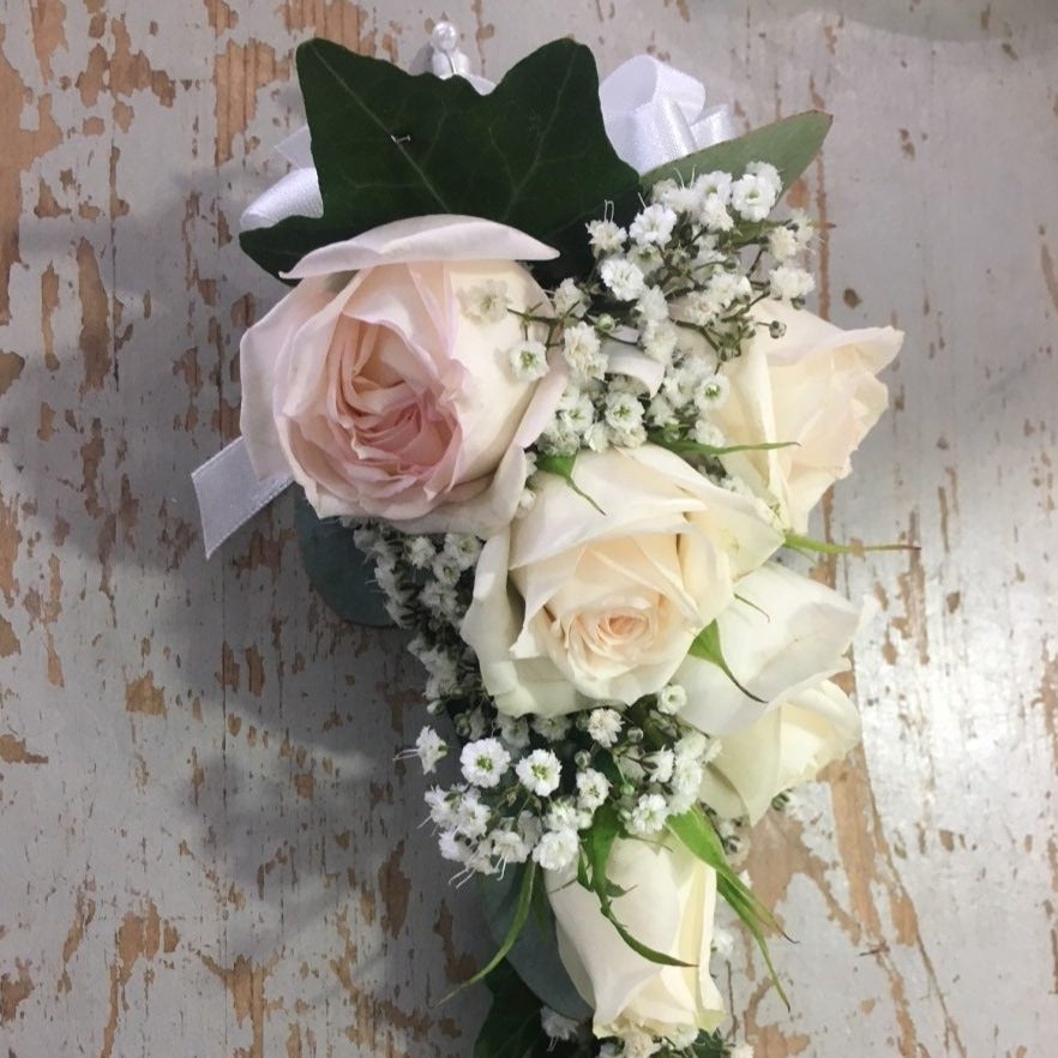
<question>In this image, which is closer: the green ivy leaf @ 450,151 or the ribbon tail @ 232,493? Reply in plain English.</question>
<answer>Between the green ivy leaf @ 450,151 and the ribbon tail @ 232,493, the lens is nearest to the green ivy leaf.</answer>
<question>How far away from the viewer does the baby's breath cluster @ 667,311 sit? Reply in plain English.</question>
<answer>The z-distance from the camera to the baby's breath cluster @ 667,311 is 230 mm.</answer>
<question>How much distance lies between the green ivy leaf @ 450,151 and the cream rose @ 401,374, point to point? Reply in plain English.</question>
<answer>The 3D distance between the green ivy leaf @ 450,151 and the cream rose @ 401,374 comes to 34 mm.</answer>
